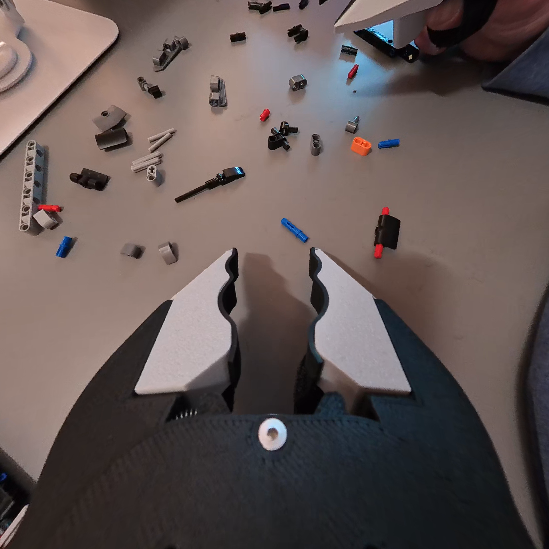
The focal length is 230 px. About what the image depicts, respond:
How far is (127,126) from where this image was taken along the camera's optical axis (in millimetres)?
206

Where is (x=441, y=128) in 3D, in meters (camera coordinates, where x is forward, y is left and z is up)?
(0.200, -0.145, 0.126)

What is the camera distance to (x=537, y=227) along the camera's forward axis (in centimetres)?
17.0

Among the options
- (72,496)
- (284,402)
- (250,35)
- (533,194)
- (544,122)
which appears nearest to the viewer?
(72,496)

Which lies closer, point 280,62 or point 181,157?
point 181,157

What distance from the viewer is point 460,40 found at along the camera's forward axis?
172 mm

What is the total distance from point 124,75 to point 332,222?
25.2 cm

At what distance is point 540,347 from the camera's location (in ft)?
0.462

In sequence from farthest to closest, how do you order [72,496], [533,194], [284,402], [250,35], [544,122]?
[250,35] > [544,122] > [533,194] > [284,402] > [72,496]

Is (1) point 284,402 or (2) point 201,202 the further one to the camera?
(2) point 201,202

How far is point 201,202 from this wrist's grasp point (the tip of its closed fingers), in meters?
0.077

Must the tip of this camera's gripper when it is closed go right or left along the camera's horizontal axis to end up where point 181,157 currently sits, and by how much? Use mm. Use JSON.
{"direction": "left", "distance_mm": 79}

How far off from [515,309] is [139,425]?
0.709ft

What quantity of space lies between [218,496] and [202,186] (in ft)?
0.602

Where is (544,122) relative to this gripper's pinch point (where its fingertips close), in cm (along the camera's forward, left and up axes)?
(4.8, -23.4, 11.6)

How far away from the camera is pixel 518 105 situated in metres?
0.206

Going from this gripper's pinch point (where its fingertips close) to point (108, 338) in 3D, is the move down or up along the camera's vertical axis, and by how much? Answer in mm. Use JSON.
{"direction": "down", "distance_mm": 57}

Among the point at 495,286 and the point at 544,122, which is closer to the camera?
the point at 495,286

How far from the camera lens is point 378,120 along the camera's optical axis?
0.205 meters

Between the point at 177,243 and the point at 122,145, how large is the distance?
11.1 cm

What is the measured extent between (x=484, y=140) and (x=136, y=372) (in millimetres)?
290

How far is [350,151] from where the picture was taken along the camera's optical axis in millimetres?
195

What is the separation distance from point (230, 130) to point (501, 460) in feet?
0.963

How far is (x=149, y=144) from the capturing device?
0.656 feet

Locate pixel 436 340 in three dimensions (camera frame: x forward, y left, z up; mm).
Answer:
(148, -104, -43)

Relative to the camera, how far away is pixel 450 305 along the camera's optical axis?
0.155 metres

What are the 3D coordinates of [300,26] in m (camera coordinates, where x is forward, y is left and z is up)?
(0.235, -0.027, 0.253)
